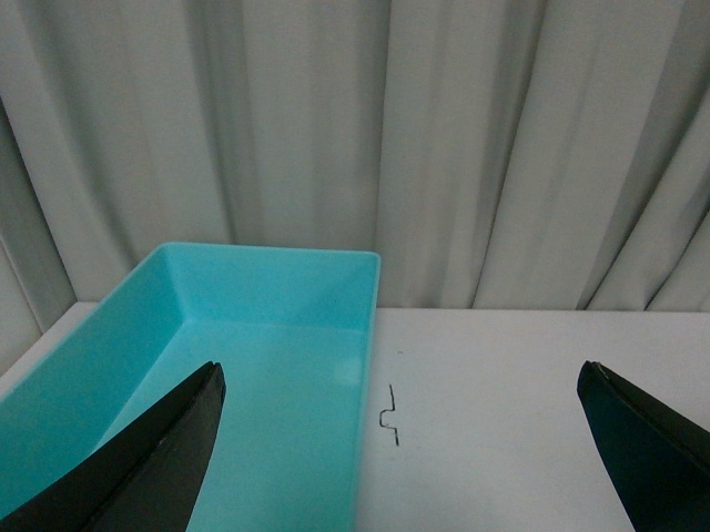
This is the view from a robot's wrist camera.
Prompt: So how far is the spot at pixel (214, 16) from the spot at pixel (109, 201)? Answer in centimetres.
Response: I'd say 23.0 cm.

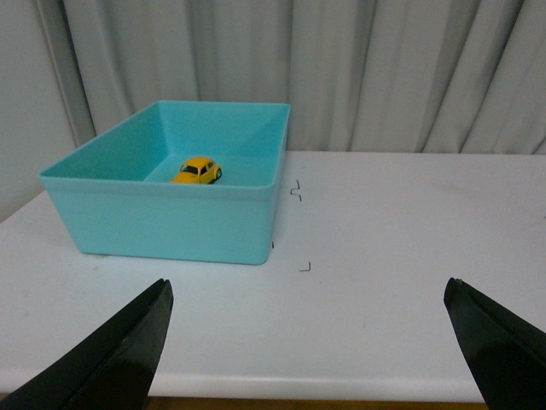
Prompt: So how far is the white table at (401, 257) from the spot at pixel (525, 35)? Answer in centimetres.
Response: I'd say 42.5 cm.

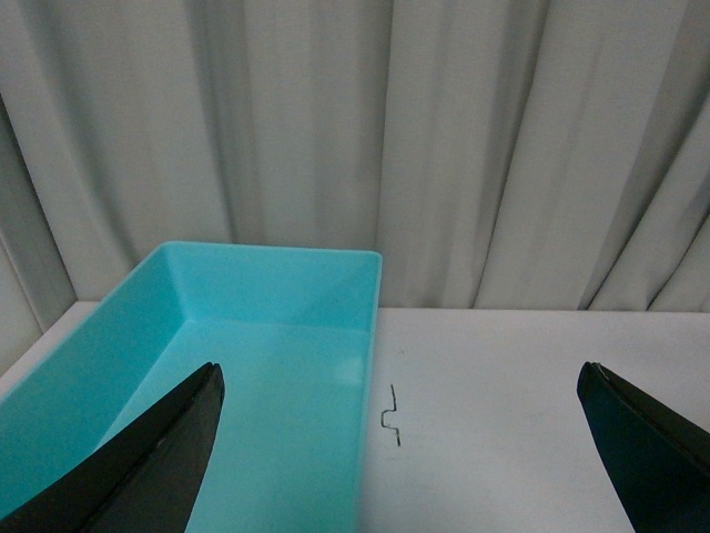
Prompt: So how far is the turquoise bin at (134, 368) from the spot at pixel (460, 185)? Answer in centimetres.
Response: I'd say 37.5 cm.

